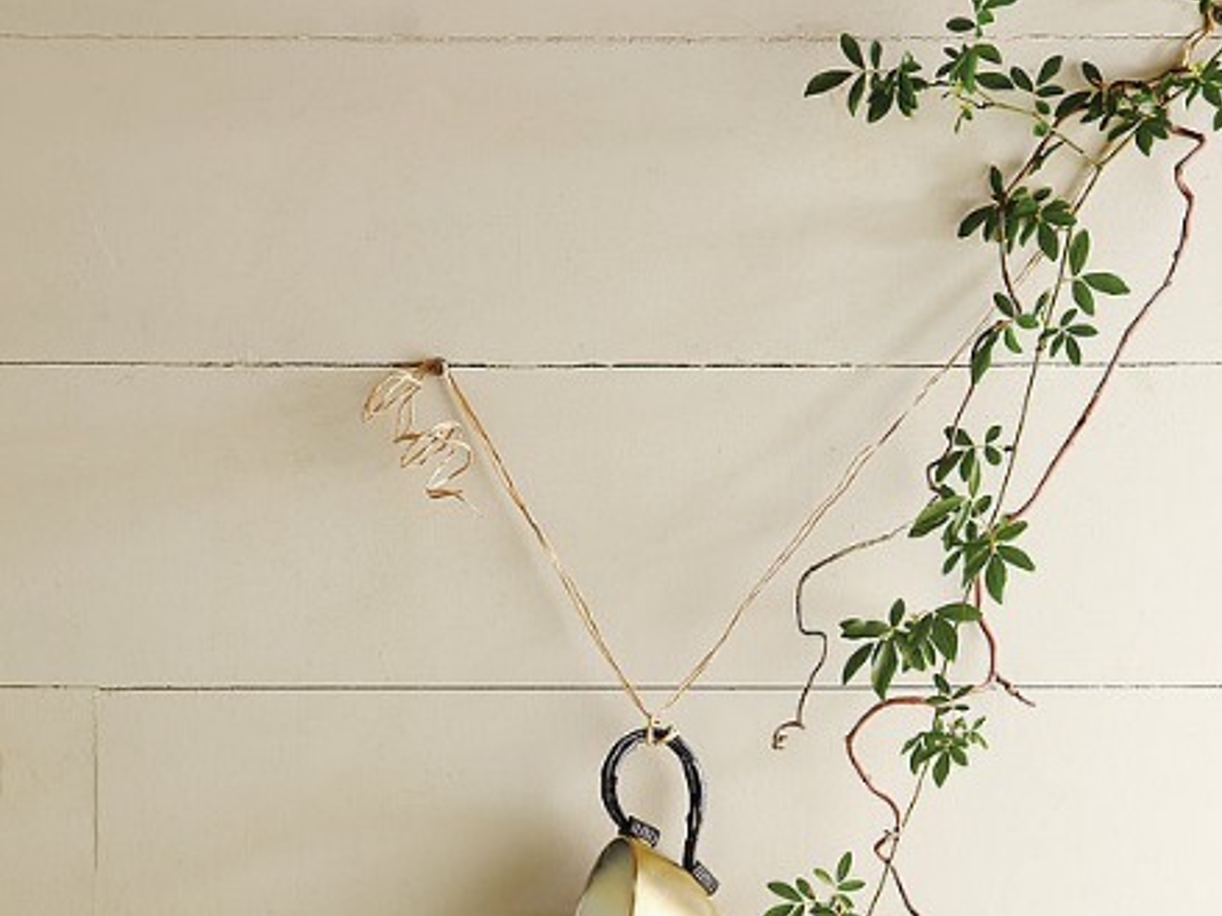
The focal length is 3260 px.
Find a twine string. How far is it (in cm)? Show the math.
Pixel: (457, 463)
Edge pixels: (363, 419), (786, 563)
Span in pixels = √((786 − 363)² + (563 − 419)²) = 447 px
True span ≈ 29.0 cm
Distance from the camera = focal length × true span / span in pixels = 3260 × 29.0 / 447 = 211.5 cm
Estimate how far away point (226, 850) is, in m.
2.122
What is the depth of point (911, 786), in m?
2.126
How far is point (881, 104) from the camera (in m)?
2.087
